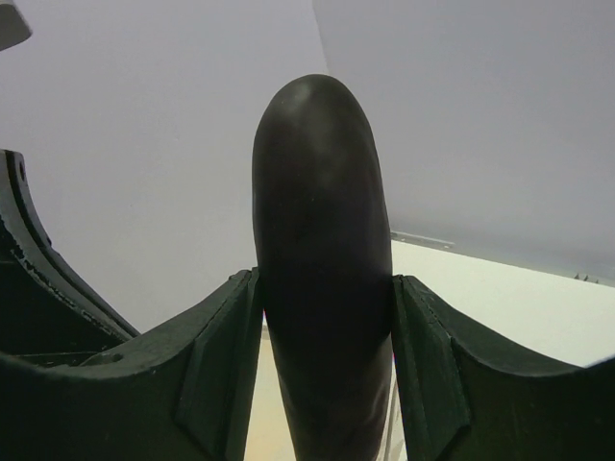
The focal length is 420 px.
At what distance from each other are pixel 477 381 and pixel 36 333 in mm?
161

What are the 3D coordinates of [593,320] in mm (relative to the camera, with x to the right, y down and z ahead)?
(340, 107, 469)

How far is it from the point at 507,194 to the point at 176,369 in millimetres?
644

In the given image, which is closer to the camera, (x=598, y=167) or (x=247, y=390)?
(x=247, y=390)

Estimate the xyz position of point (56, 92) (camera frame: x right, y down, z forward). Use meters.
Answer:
(-0.300, -0.166, 0.517)

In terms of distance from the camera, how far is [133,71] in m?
0.567

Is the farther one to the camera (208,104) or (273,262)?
(208,104)

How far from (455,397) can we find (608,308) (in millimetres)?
541

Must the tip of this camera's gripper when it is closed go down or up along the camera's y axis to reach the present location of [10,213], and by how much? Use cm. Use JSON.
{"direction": "up", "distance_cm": 2.4}

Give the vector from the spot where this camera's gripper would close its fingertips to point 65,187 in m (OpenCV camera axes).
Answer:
(-0.309, -0.071, 0.390)

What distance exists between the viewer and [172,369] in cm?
6.7

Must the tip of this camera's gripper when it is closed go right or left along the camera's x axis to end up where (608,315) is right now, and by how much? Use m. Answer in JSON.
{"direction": "right", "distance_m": 0.352}

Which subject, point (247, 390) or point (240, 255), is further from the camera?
point (240, 255)

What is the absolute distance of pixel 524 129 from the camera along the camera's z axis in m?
0.553

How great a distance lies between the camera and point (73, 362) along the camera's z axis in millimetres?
168

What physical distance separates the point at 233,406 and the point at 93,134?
0.544 meters

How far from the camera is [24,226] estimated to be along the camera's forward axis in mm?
158

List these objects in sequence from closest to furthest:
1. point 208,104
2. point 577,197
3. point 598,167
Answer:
point 598,167 → point 577,197 → point 208,104

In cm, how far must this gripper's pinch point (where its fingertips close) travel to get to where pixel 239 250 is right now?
58.0

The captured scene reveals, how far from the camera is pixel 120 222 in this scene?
1.923ft

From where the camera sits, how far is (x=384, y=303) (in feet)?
0.435

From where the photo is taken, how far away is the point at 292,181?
4.69 inches

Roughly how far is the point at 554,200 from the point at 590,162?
0.241ft

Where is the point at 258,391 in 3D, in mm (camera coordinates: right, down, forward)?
(-58, 194, 507)

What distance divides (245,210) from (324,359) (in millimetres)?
594

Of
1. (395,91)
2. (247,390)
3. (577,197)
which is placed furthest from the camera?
(395,91)

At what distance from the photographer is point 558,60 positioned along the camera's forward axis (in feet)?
1.586
